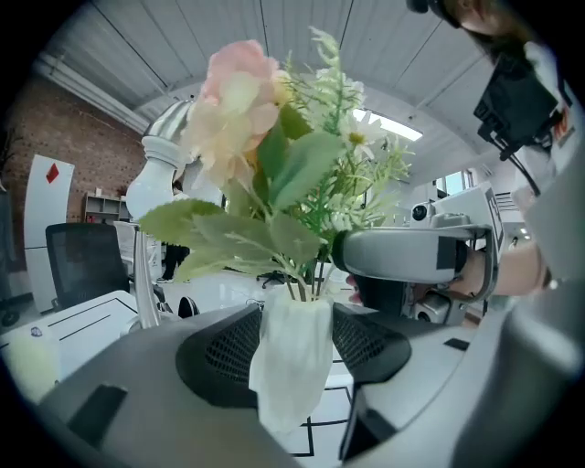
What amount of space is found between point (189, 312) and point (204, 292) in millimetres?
1023

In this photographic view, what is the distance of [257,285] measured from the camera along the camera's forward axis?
7.655ft

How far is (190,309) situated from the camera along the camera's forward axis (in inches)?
36.39

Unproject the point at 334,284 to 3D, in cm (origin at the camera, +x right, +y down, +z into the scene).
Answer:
(73.6, 91.6, 245.6)

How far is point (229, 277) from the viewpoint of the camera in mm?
2518

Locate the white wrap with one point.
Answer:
[291,366]

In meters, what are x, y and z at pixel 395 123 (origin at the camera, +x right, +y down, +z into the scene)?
(1.212, -1.353, 1.171)

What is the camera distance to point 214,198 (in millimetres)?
2860

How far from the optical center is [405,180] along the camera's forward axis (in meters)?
2.855

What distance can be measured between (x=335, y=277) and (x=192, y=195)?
3.704 metres

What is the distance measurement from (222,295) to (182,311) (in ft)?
3.115

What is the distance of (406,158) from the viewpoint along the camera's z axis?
2.160 m

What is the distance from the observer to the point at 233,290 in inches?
80.77

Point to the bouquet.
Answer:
(275, 175)

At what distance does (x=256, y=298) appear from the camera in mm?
1905
